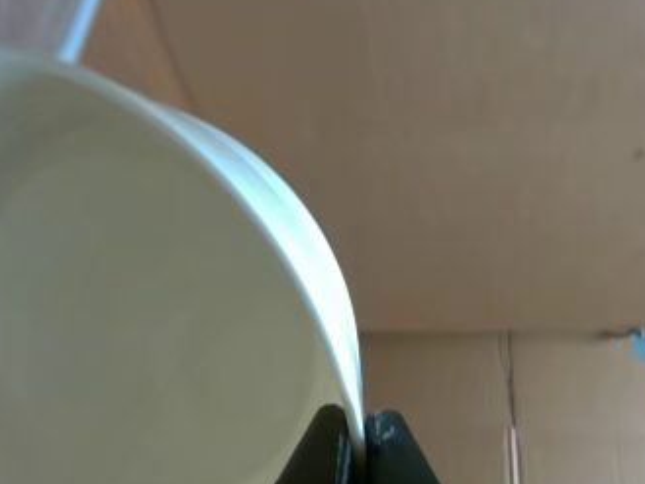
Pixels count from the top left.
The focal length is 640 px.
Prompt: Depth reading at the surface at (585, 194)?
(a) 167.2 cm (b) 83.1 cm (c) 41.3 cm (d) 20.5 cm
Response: (b) 83.1 cm

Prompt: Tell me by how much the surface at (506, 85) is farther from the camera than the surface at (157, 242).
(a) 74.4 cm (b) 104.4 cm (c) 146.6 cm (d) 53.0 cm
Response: (d) 53.0 cm

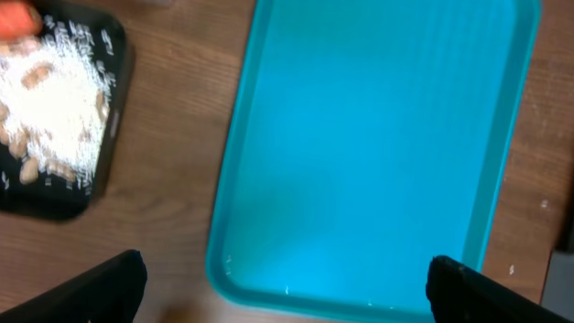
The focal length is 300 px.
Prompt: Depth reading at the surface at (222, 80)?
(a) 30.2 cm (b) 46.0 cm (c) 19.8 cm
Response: (a) 30.2 cm

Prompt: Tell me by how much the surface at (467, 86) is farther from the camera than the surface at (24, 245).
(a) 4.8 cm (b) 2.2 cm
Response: (a) 4.8 cm

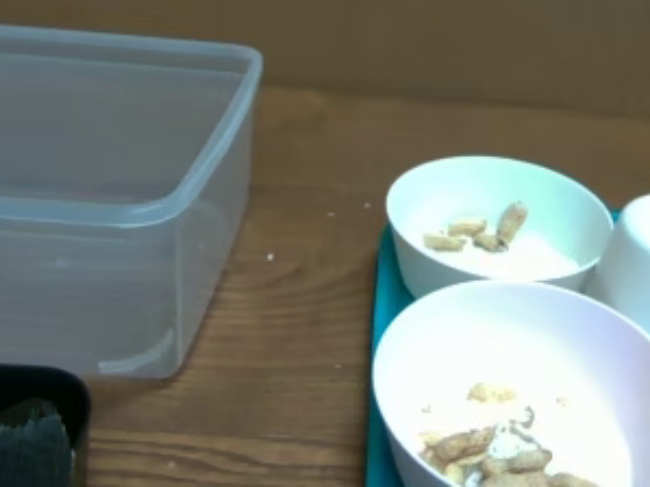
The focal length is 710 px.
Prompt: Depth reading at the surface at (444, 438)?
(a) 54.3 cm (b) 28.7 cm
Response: (b) 28.7 cm

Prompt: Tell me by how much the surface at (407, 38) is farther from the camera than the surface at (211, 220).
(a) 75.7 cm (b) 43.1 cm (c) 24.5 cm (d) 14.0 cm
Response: (c) 24.5 cm

